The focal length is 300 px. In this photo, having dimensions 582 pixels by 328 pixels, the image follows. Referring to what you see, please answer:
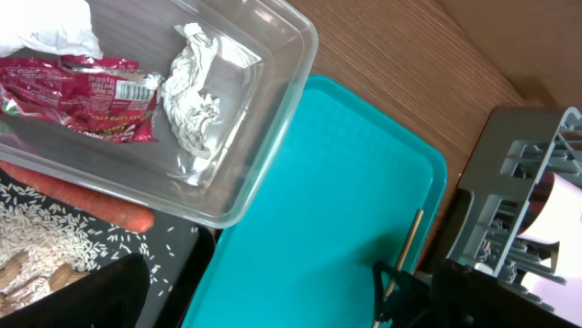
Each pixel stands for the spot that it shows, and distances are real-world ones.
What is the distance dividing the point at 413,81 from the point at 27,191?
0.47 m

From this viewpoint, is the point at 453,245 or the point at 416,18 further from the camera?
the point at 453,245

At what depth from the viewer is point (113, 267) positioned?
80 millimetres

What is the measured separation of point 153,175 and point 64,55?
12.5 centimetres

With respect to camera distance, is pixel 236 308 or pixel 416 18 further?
pixel 416 18

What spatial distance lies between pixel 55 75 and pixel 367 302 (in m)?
0.46

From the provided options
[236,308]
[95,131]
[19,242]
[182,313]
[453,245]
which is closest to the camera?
[95,131]

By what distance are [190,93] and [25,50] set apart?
5.22 inches

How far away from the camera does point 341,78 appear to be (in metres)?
0.38

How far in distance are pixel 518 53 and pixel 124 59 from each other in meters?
0.55

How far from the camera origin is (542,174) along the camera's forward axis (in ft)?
1.36

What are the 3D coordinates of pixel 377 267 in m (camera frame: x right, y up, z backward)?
(0.119, -0.143, -0.409)

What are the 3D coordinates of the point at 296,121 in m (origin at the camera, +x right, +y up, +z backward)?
(0.006, 0.051, -0.361)

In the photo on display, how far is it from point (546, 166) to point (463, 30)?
0.25 metres

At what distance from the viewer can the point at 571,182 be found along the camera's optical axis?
47.5cm

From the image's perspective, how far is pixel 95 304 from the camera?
70mm

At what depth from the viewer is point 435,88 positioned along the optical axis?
0.46 m

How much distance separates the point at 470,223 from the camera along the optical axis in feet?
1.49

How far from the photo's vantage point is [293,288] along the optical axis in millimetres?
385

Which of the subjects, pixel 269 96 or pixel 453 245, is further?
pixel 453 245

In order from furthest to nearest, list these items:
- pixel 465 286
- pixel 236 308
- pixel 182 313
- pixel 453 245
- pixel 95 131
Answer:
pixel 453 245 > pixel 236 308 > pixel 182 313 > pixel 95 131 > pixel 465 286

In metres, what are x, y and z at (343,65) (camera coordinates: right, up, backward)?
(0.068, 0.126, -0.383)

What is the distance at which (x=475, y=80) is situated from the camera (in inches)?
19.34
